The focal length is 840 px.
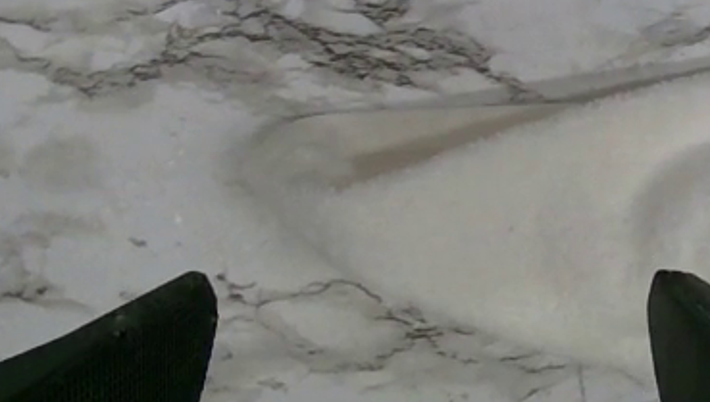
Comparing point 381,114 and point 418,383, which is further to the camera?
point 418,383

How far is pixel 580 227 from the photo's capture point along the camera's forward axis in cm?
33.8

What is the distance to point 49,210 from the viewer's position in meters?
0.325

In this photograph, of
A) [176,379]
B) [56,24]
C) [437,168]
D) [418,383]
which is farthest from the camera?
[418,383]

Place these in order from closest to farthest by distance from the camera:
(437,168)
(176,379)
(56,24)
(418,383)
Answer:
(176,379) → (56,24) → (437,168) → (418,383)

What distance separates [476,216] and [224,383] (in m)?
0.124

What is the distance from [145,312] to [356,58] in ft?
0.656

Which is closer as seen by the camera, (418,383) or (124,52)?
(124,52)

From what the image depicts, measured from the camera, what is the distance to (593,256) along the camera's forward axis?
34.3cm

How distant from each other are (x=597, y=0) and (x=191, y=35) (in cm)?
15.1

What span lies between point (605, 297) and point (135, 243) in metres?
0.192

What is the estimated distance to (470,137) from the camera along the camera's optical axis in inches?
12.75

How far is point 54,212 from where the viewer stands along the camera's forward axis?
32.5 centimetres

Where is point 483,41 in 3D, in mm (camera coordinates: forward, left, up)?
(312, -49, 61)

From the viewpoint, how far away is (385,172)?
32.7 cm

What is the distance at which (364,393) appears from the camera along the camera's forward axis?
1.174 feet

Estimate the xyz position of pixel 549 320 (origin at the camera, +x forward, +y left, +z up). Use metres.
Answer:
(0.351, -0.084, -0.051)

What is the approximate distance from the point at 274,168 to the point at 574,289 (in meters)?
0.135

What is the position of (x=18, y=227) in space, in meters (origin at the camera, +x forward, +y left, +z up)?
(0.326, 0.122, -0.010)

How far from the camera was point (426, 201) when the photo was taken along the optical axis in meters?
0.331

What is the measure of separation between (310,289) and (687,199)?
0.161 m

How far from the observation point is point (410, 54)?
31.2 centimetres

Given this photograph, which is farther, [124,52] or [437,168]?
[437,168]
